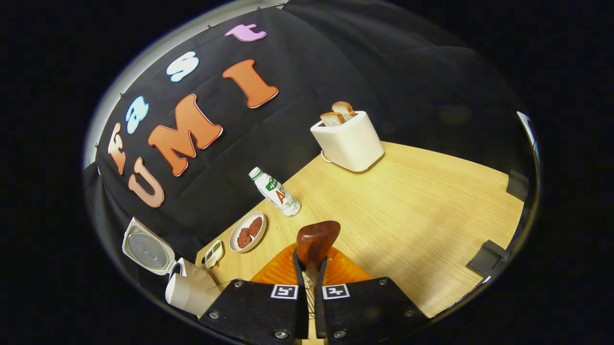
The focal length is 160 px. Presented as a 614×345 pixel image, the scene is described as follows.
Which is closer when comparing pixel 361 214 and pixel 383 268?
pixel 383 268

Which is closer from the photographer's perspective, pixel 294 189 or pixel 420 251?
pixel 420 251

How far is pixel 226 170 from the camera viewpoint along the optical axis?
0.664m

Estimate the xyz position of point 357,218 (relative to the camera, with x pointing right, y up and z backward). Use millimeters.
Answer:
(106, -110, -315)

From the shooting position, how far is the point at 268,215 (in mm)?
553

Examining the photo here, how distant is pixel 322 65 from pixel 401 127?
58.0 cm

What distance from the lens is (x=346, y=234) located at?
0.298m

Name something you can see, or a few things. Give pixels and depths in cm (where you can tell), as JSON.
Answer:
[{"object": "wooden spoon", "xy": [315, 242], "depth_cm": 9.2}, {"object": "chopstick holder", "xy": [311, 302]}]

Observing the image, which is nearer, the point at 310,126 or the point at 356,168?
the point at 356,168

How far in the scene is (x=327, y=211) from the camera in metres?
0.392

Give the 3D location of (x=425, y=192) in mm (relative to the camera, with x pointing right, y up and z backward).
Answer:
(239, -42, -248)

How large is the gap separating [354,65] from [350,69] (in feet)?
0.143

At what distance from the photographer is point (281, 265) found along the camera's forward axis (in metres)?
0.094

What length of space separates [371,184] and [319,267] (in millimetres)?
315

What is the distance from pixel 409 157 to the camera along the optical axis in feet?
1.158

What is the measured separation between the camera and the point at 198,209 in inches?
26.00

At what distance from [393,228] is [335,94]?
0.763 meters

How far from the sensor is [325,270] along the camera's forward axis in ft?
0.289
